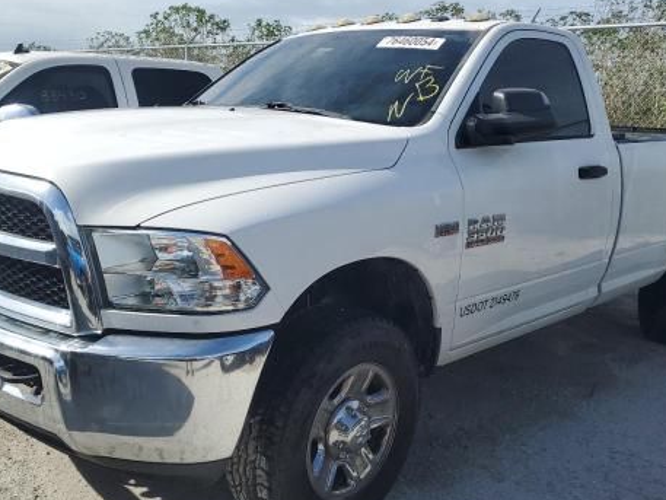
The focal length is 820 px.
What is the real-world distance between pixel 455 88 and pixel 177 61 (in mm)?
3689

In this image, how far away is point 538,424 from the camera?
169 inches

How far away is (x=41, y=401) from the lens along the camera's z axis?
8.43 feet

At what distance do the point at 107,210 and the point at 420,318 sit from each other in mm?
1449

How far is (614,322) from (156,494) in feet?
13.4

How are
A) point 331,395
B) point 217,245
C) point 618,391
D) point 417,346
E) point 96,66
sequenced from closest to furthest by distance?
1. point 217,245
2. point 331,395
3. point 417,346
4. point 618,391
5. point 96,66

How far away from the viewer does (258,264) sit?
258 cm

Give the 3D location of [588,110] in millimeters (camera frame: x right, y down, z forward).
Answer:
(1396, -766, 4480)

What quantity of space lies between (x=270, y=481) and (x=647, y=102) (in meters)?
7.94

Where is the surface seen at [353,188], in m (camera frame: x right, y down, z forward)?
(0.07, -0.22, 2.98)

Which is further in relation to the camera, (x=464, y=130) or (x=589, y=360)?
(x=589, y=360)

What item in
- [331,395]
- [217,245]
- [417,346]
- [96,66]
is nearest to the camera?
[217,245]

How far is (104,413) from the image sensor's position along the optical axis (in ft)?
8.17

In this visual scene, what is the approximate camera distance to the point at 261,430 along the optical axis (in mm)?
2762

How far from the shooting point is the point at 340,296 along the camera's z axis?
10.4ft

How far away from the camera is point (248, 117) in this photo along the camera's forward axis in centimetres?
364

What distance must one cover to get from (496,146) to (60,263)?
1.96 meters

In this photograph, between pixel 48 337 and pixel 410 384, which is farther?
pixel 410 384

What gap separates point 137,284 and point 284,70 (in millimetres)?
2066

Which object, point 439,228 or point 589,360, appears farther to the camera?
point 589,360

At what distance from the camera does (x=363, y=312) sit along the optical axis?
10.0 ft

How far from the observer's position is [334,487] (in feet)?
10.2

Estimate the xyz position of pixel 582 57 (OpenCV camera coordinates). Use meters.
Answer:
(1.39, -1.07, 4.56)
